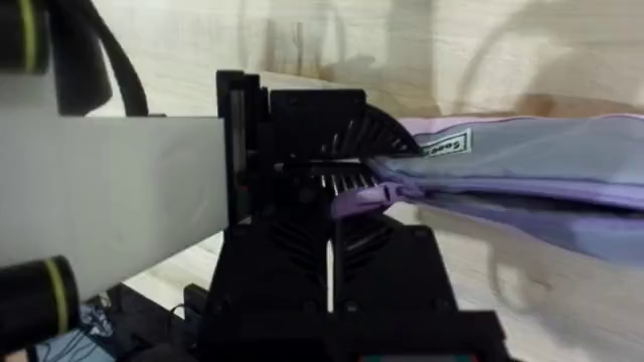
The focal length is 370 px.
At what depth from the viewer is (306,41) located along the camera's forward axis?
32.5 centimetres

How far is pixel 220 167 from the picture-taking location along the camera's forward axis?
0.173 metres

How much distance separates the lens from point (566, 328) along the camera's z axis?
278mm

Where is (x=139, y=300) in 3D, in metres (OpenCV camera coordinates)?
(-0.292, 0.195, 0.575)

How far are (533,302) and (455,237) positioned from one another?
2.92 inches

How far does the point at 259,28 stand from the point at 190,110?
131 mm

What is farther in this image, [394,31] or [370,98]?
[370,98]

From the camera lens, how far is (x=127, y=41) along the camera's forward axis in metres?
0.442

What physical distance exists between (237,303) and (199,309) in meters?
0.410

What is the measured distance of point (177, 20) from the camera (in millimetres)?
394

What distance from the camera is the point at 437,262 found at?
13.1 centimetres

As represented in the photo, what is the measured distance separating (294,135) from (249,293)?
0.099 meters

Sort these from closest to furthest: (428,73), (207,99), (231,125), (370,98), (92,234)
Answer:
(92,234) < (231,125) < (428,73) < (370,98) < (207,99)

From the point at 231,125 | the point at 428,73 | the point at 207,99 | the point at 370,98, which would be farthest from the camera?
the point at 207,99

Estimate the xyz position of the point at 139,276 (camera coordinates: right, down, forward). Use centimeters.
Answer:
(-28.3, 15.3, 55.8)

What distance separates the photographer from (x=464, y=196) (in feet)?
0.634

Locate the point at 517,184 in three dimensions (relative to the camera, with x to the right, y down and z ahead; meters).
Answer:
(0.089, 0.004, 0.171)

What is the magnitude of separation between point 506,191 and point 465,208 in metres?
0.026

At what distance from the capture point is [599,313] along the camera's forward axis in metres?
0.264

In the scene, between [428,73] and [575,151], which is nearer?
[575,151]

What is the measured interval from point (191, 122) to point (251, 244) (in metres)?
0.057

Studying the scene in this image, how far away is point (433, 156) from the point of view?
22.3 cm

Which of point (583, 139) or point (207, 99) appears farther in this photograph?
point (207, 99)
